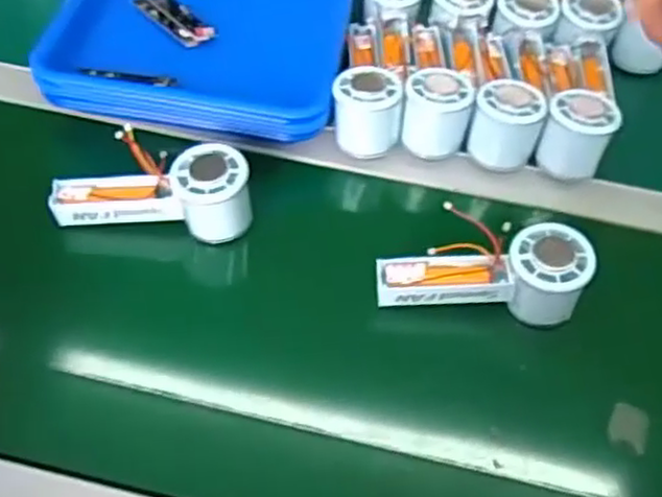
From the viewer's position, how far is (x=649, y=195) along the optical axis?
62.5cm

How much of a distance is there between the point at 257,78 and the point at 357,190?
0.138 metres

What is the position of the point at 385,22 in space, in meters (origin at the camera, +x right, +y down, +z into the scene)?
(0.051, -0.210, 0.678)

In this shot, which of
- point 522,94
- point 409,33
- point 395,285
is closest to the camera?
point 395,285

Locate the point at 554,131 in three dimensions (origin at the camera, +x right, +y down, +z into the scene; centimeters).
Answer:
(18.5, -9.7, 60.3)

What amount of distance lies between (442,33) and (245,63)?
0.190 meters

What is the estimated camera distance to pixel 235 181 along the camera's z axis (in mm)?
544

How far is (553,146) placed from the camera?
613 mm

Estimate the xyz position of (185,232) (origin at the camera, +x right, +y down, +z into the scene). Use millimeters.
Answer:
(-119, -13, 592)

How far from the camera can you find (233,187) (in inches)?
21.35

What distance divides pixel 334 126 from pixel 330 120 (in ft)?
0.044

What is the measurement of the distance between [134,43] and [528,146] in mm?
359

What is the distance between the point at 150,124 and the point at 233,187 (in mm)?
125

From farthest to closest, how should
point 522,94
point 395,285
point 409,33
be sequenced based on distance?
point 409,33 → point 522,94 → point 395,285

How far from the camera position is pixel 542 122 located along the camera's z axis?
1.980 ft

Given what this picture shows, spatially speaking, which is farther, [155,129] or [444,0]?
[444,0]

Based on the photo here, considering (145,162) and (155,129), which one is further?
(155,129)

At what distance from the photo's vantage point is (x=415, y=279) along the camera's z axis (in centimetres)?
53.3

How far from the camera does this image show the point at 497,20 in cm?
68.9

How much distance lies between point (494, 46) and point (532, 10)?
4.5 cm

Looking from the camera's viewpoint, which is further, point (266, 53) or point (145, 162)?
point (266, 53)

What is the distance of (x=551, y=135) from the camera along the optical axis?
607mm

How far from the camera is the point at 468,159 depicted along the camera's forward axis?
64.1 centimetres
